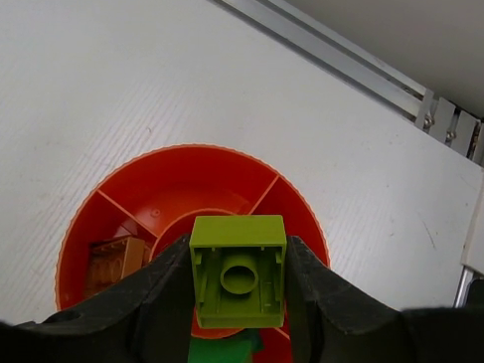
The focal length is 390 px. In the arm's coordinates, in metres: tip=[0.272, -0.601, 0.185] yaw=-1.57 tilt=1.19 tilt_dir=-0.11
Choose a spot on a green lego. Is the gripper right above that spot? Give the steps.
Green lego: pixel (237, 251)
Where the gripper would land: (239, 243)
Offset right in the image ~ -0.004 m
Offset up in the image ~ -0.005 m
Image right, in the arm's axes = (cos(yaw), sin(yaw)) = (cos(-1.57), sin(-1.57)) = (0.001, -1.000)
Image up, in the arm's axes = (-sin(yaw), cos(yaw)) = (1.000, 0.001)
Move = offset right * image right + offset up * image up = -0.004 * (0.001, -1.000) + (-0.005) * (1.000, 0.001) = (-0.005, 0.004) m
New position = tip + move = (0.272, -0.601) + (-0.005, 0.004) = (0.267, -0.597) m
Length of the move = sqrt((-0.005)**2 + 0.004**2) = 0.006 m
Lined up (within 0.02 m)? 0.006 < 0.02, so yes
